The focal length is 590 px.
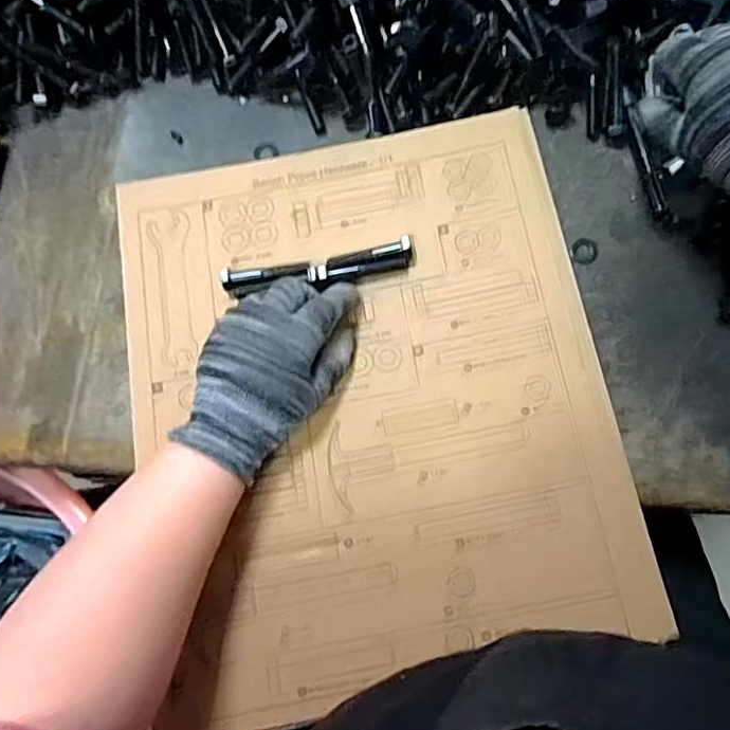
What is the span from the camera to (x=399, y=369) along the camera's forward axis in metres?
0.400

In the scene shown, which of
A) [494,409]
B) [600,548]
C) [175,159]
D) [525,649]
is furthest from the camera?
[175,159]

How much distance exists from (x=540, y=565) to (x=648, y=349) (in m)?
0.168

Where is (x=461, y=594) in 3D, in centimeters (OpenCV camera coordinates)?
(6.2, 14.0, 35.4)

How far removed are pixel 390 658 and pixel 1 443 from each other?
0.307 metres

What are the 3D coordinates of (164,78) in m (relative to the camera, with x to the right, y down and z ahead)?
(-0.157, -0.231, 0.504)

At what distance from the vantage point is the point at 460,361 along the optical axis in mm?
393

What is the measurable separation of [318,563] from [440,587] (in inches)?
3.05

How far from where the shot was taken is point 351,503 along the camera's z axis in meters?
0.382

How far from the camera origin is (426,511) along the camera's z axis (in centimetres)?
37.2

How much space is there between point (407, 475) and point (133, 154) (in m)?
0.327

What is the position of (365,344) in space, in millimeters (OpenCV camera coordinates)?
(4, -14, 409)

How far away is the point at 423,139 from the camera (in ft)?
1.441

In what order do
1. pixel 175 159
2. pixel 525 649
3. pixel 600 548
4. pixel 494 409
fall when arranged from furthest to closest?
pixel 175 159
pixel 494 409
pixel 600 548
pixel 525 649

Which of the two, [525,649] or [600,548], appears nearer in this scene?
[525,649]

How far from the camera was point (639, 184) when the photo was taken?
0.426m

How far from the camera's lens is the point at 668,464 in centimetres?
37.1

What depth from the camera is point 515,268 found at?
40.2cm

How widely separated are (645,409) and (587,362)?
0.055m

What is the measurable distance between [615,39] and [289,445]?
1.222 feet

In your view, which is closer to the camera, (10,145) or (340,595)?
(340,595)

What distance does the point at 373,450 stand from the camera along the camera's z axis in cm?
38.9

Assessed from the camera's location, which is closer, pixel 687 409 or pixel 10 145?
pixel 687 409
